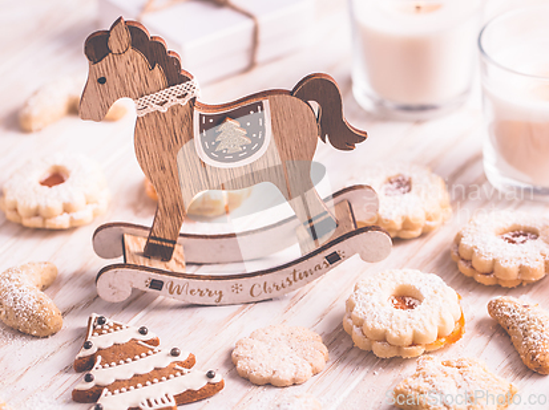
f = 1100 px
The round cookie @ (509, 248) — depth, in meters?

0.489

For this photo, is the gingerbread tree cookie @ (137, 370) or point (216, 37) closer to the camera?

gingerbread tree cookie @ (137, 370)

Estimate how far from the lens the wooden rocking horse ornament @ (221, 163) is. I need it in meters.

0.461

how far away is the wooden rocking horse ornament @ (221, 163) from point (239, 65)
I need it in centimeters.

18.5

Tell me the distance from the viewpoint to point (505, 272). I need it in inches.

18.9

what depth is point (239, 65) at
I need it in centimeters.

63.6

